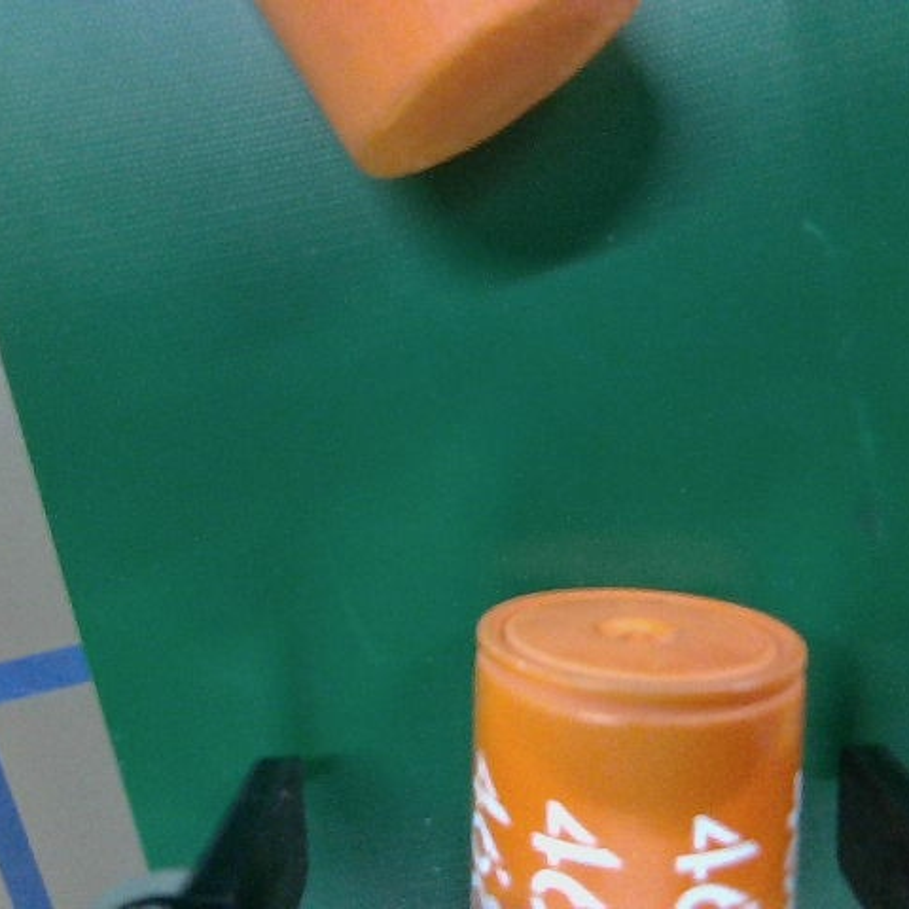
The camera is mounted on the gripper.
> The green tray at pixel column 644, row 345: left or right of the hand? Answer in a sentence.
Relative to the end effector, the green tray at pixel column 644, row 345 falls on the right.
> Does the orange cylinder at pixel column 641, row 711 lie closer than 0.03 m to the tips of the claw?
No.
